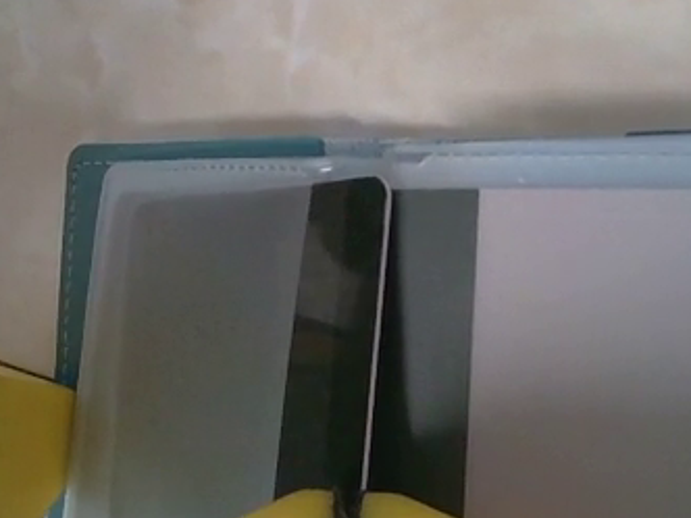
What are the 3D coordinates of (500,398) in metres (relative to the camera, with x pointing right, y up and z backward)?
(0.019, -0.017, -0.101)

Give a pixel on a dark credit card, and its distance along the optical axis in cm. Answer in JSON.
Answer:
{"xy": [338, 323], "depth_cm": 11.4}

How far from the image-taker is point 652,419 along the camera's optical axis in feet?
0.299

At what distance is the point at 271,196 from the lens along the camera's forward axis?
4.89 inches

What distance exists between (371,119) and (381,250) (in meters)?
0.022

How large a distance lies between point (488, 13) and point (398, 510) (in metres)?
0.067

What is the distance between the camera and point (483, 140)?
110 mm

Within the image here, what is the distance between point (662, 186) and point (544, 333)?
0.022m

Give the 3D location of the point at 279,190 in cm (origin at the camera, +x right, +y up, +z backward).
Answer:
(-1.0, 1.0, -12.4)

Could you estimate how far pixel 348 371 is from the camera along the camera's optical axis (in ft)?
0.365

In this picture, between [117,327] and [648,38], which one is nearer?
[648,38]

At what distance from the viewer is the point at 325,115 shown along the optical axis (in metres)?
0.126

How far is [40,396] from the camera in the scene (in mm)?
128

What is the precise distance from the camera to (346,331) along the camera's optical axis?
0.112 metres

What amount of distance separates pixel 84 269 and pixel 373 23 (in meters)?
0.068

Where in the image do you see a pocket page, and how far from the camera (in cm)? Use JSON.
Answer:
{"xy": [654, 406], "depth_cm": 9.1}

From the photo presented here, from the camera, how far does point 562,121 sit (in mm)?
104

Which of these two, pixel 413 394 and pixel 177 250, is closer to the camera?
pixel 413 394

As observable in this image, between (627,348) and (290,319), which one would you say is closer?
(627,348)
